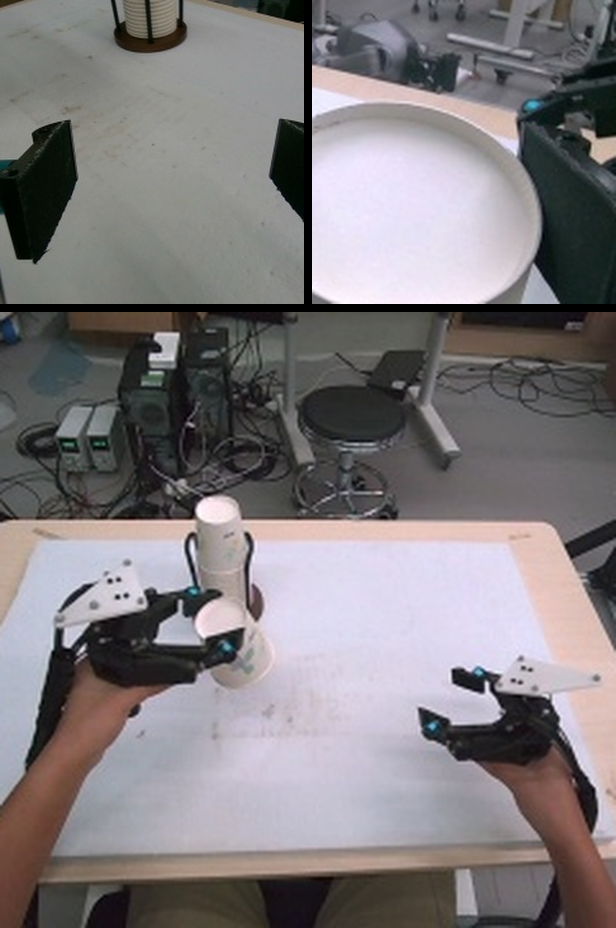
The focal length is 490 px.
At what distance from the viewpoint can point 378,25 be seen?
7.084ft

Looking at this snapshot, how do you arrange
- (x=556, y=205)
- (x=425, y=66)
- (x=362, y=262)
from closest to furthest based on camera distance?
(x=362, y=262) < (x=556, y=205) < (x=425, y=66)

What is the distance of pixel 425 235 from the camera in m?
0.079

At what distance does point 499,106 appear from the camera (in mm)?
2260

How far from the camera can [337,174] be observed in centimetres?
8.3

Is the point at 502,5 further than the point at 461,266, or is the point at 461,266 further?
the point at 502,5

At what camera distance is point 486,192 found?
0.088 meters

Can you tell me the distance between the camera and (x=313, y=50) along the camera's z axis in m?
2.224

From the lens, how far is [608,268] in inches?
3.08

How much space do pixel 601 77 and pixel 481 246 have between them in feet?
1.050

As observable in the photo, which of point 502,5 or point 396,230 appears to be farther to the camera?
point 502,5

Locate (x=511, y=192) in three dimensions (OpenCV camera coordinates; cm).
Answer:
(0.8, 0.7, 9.0)

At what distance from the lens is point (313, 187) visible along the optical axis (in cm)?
8.0

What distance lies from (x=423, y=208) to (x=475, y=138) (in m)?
0.019

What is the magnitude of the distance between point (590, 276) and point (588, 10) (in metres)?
3.751

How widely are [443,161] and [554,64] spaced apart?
281.4cm

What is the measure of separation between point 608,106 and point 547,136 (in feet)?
0.918

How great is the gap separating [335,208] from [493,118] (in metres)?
0.579

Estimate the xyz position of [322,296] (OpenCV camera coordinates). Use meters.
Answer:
(-0.019, 0.020, 0.065)

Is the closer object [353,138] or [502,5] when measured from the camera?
[353,138]

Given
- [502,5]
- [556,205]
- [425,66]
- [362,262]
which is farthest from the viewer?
[502,5]

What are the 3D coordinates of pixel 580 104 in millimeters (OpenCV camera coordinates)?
(79, -33, 372)

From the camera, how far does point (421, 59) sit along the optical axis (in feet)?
7.088
